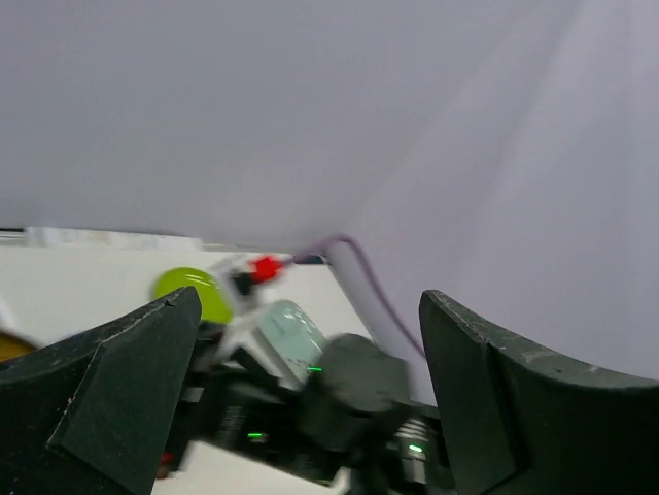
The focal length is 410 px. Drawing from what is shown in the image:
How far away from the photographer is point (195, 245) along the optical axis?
0.877 metres

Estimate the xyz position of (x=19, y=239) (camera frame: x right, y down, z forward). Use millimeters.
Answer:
(-493, -19, 651)

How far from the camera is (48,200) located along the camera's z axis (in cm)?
65.5

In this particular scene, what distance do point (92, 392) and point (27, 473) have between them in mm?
17

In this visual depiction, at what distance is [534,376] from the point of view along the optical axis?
6.9 cm

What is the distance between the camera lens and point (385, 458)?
0.287m

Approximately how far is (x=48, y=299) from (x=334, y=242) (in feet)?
2.421

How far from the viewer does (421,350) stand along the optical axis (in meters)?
0.975

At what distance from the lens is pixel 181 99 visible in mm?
624

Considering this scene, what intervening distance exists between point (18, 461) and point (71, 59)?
23.12 inches

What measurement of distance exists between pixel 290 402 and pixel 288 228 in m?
0.786

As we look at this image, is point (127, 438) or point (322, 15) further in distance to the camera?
point (322, 15)

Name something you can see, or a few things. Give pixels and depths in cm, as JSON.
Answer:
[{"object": "mint plate", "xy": [291, 331], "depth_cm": 84.1}, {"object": "lime plate", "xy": [214, 302], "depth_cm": 78.1}]

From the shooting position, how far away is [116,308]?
25.85 inches

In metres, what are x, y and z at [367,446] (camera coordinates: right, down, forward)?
(0.031, 0.133, 0.275)

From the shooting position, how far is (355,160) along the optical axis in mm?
950

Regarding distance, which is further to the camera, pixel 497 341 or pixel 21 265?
pixel 21 265
